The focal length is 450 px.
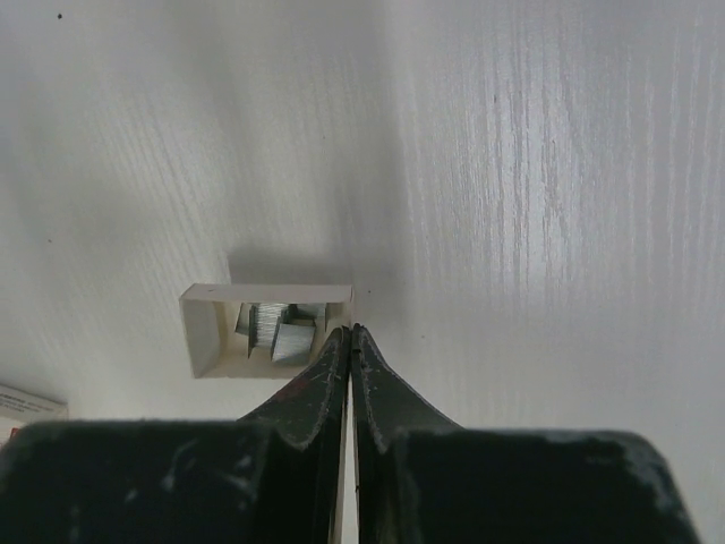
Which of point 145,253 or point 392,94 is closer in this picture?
point 392,94

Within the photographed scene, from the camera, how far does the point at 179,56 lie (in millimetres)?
132

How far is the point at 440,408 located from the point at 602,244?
0.273 ft

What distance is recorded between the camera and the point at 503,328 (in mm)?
156

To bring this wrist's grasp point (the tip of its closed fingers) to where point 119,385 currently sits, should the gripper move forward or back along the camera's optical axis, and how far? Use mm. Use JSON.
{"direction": "forward", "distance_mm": 35}

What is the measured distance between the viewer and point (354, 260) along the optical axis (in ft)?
0.50

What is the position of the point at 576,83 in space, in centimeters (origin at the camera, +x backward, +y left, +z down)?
(-12.4, -6.0, -5.4)

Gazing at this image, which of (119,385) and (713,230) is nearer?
(713,230)

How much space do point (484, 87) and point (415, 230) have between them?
0.05m

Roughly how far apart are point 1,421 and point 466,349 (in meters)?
0.20

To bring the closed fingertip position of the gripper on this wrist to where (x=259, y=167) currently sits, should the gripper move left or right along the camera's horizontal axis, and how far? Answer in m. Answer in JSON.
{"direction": "left", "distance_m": 0.029}

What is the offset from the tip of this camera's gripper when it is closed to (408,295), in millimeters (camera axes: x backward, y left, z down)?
(-6, -20, -13)

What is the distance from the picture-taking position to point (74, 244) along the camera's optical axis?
0.16 meters

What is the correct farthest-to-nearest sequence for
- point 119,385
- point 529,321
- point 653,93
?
point 119,385 → point 529,321 → point 653,93

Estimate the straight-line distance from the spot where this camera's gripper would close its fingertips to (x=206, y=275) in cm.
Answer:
5.7

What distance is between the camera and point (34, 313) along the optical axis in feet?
0.57

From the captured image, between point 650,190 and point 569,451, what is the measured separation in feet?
0.42

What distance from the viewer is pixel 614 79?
0.403 ft

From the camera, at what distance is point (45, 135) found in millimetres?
146

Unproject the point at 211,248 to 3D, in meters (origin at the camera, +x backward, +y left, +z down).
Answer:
(-0.156, 0.053, -0.009)

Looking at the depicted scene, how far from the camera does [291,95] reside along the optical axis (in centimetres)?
13.3

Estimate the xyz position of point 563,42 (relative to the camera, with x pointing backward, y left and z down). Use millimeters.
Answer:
(-121, -55, -64)

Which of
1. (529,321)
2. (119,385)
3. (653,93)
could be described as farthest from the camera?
(119,385)

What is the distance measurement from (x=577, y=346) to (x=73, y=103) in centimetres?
18.7

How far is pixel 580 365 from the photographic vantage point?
0.16 m

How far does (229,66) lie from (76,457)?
5.01 inches
